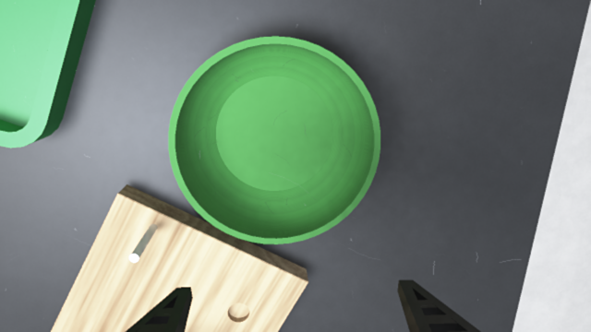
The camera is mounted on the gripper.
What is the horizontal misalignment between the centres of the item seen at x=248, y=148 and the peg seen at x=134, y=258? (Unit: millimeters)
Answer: 85
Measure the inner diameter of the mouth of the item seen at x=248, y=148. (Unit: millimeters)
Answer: 99
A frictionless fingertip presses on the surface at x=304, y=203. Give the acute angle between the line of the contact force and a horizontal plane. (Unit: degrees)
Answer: 42
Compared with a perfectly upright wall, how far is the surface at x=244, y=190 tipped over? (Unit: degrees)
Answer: 52
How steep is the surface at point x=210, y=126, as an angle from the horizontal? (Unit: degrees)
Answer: 38
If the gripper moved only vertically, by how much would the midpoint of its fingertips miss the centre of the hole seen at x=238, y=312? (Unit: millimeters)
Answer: 83
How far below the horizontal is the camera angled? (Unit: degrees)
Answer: 74
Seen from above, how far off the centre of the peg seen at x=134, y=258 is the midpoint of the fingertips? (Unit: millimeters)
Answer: 75
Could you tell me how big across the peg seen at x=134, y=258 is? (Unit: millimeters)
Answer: 4
